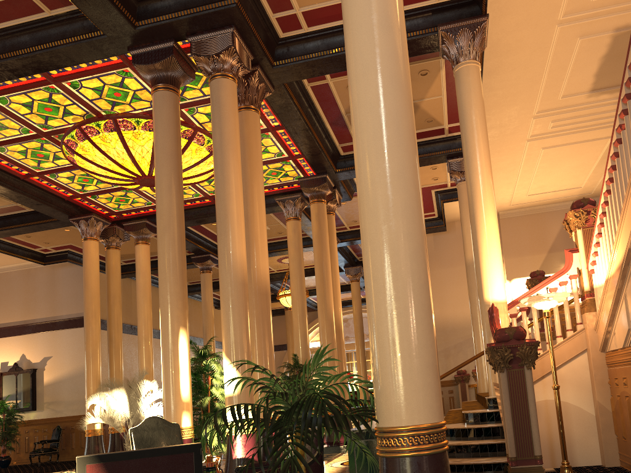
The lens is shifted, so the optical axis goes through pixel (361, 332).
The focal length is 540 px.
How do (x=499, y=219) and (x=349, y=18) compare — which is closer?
(x=349, y=18)

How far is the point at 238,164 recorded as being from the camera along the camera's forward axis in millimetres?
6874

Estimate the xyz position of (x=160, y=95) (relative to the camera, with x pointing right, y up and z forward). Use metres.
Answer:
(-2.64, 3.12, 7.05)

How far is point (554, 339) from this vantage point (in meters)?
10.6

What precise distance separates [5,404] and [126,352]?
150 inches

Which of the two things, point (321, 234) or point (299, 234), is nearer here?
point (321, 234)

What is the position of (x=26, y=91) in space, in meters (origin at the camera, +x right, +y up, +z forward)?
(-5.11, 3.68, 8.19)

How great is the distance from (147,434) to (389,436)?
10.5 feet

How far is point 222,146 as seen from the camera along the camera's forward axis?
679cm

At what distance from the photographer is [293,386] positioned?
2.94m

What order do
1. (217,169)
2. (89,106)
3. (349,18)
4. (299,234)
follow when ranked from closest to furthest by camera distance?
(349,18), (217,169), (89,106), (299,234)

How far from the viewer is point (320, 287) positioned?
37.3 ft

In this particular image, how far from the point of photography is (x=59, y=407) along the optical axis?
53.7 ft

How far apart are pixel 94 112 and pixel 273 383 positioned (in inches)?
317

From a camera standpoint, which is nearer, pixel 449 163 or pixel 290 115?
pixel 290 115

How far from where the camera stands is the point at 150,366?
1295 cm

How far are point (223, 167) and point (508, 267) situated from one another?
11410 mm

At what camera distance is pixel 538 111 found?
10.5 meters

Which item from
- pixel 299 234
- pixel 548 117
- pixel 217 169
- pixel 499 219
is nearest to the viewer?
pixel 217 169

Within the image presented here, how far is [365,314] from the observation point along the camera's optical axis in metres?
28.6

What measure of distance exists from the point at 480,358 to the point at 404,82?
8566mm

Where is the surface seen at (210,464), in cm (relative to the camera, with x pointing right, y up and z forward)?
(-197, -180, 726)

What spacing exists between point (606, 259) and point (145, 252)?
1096cm
